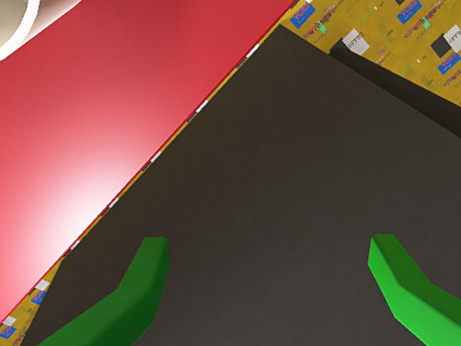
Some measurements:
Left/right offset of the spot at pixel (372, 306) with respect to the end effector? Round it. Right: 9 cm
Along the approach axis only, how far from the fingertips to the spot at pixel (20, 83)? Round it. 10 cm
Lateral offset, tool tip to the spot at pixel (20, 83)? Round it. Left: 14 cm
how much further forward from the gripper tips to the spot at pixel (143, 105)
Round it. 11 cm
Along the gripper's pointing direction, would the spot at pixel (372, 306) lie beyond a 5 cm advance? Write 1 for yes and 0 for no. 1
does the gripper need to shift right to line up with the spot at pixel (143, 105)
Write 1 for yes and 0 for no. 0
